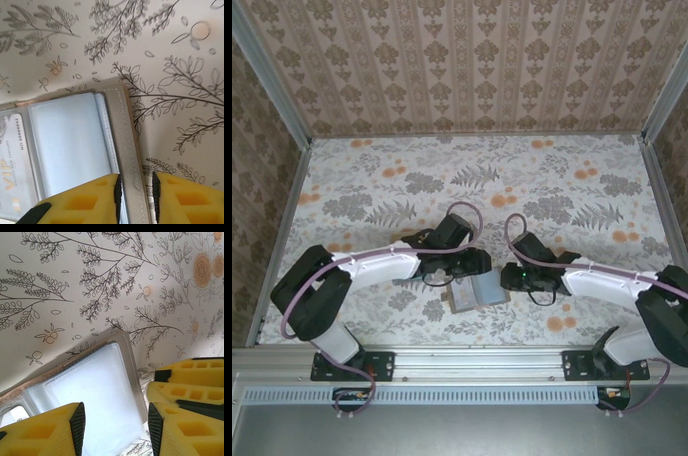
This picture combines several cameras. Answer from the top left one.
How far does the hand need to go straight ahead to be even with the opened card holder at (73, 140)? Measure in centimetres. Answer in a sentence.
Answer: To be level with the opened card holder at (73, 140), the gripper must still advance 3.2 centimetres.
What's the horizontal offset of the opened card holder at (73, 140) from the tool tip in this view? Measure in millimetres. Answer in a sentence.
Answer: The lateral move that lines the hand up with the opened card holder at (73, 140) is 42 millimetres left.
